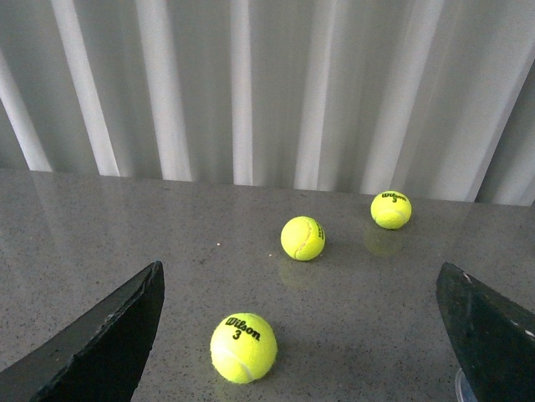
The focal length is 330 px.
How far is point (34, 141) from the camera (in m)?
0.70
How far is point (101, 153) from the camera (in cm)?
70.7
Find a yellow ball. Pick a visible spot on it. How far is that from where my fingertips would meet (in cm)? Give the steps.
Where the fingertips would meet: at (296, 276), depth ~ 10.2 cm
Yellow ball: at (390, 205), depth ~ 57.8 cm
Forward = object depth - fingertip depth = 57.8 - 10.2 = 47.6 cm
Right of the fingertips ~ 20.5 cm
Down from the fingertips ~ -2.2 cm
Distance = sqrt(forward**2 + right**2 + down**2) = sqrt(47.6**2 + 20.5**2 + (-2.2)**2) = 51.9 cm
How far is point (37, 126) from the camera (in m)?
0.69
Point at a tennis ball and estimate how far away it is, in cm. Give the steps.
Pixel: (244, 343)
Opposite edges: (211, 348), (277, 348)
Apparent span = 277 - 211 = 66 px
Actual span ~ 6.6 cm
Depth = focal length * actual span / apparent span = 330 * 6.6 / 66 = 33.0 cm
